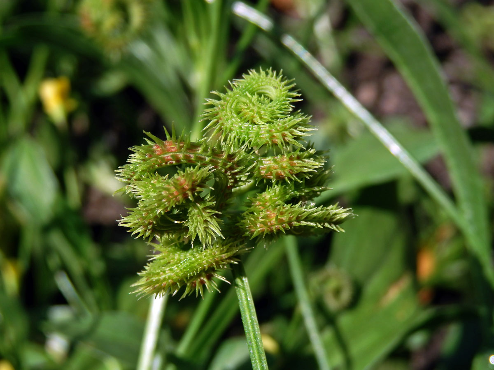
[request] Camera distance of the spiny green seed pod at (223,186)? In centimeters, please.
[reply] 5.1cm
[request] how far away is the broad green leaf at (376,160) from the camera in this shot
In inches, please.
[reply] 3.1in
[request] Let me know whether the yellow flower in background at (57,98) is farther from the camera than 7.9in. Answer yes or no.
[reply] No
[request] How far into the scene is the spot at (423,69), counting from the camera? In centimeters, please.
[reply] 6.8cm
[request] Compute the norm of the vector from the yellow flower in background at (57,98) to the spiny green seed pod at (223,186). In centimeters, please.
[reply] 4.6cm
